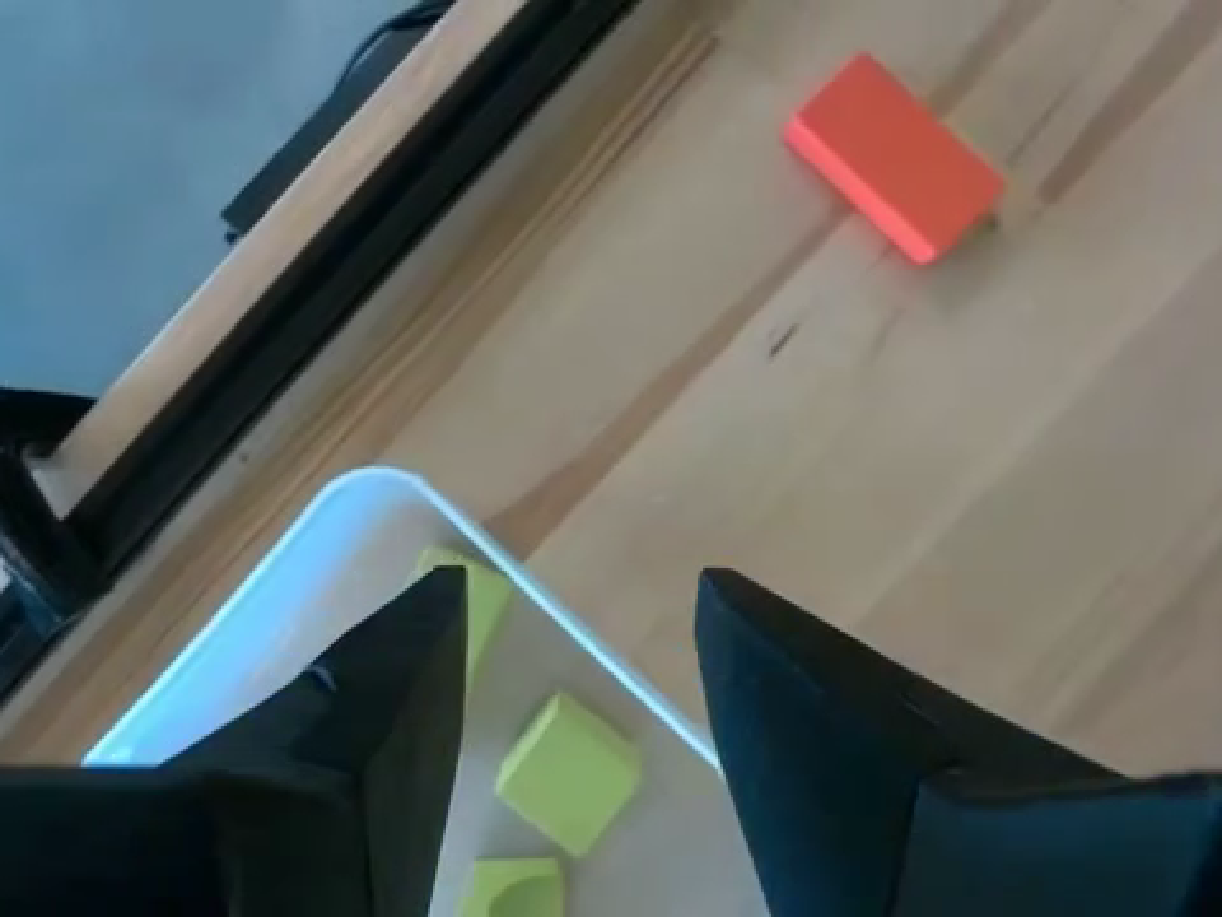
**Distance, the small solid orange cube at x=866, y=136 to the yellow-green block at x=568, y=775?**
206 millimeters

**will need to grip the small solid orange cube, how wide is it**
33 millimeters

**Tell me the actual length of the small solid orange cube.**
60 millimeters

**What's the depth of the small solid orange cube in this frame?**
244 millimeters

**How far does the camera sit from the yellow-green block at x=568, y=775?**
232 millimeters

